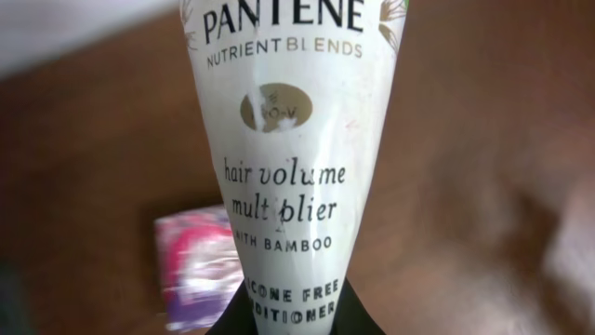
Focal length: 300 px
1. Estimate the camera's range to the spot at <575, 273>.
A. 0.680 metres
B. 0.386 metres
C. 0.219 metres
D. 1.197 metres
B
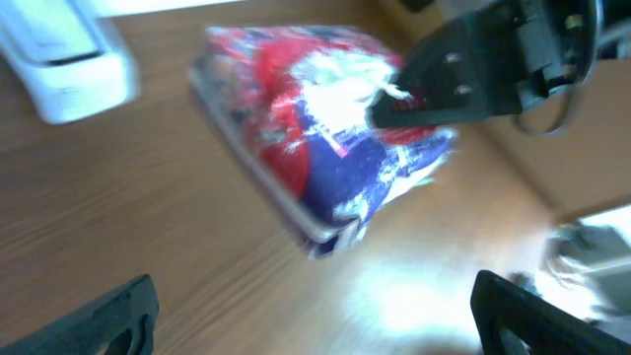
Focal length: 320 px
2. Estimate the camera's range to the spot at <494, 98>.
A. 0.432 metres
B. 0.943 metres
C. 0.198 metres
C
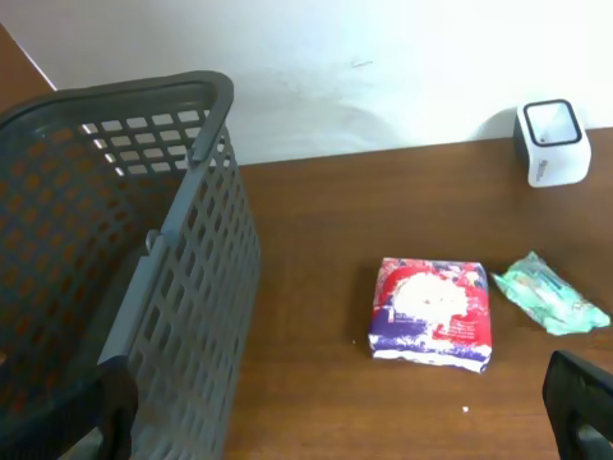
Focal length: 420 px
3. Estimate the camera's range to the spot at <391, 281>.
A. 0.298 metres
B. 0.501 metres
B
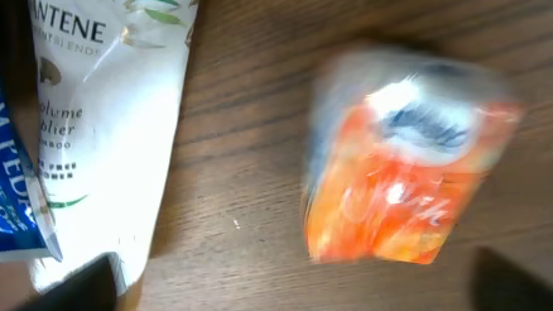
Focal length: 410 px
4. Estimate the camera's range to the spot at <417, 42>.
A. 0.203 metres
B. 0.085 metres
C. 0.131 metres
C
